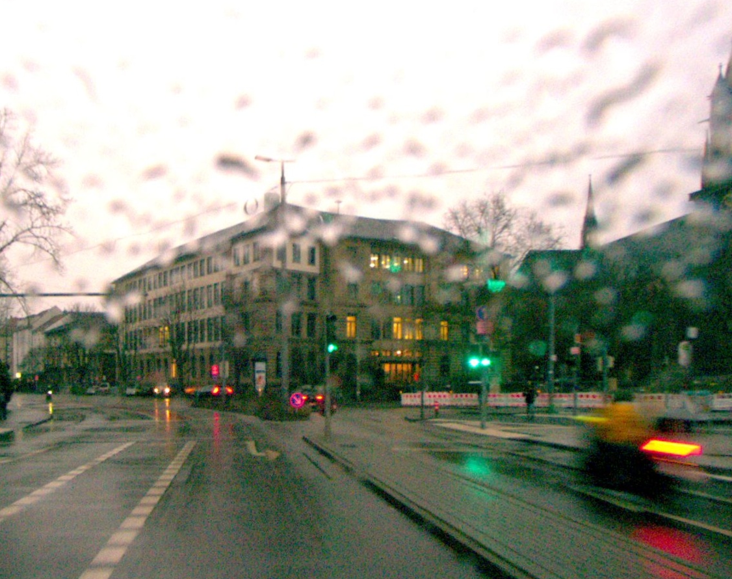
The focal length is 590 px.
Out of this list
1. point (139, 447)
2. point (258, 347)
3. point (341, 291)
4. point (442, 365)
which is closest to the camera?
point (139, 447)

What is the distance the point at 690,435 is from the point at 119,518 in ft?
22.5

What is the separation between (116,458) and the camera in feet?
41.3

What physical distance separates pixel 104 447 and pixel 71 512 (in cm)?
901

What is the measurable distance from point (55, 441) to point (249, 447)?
713 centimetres

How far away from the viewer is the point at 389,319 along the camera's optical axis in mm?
79421

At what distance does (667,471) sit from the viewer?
751cm

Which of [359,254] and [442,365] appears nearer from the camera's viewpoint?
[359,254]

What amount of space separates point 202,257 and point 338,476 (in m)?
71.7

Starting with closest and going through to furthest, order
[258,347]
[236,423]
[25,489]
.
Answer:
[25,489] < [236,423] < [258,347]

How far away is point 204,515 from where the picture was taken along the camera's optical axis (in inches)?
285

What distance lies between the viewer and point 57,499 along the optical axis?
7.94 metres

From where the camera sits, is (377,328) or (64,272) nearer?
(64,272)

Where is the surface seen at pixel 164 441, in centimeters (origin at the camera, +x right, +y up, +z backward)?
(-621, -455, -1693)

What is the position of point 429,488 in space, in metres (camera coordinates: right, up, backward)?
(0.87, -2.89, -8.71)

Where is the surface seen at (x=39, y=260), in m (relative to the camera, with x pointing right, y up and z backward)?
(-15.42, 1.63, -25.90)

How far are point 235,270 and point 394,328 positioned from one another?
2150 centimetres

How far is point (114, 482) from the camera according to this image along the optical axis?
944cm

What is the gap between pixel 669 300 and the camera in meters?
68.6

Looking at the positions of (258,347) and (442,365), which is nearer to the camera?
(258,347)

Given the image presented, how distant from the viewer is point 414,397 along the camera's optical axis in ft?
171

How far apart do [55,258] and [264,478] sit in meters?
20.7

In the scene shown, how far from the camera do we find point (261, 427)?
75.5ft
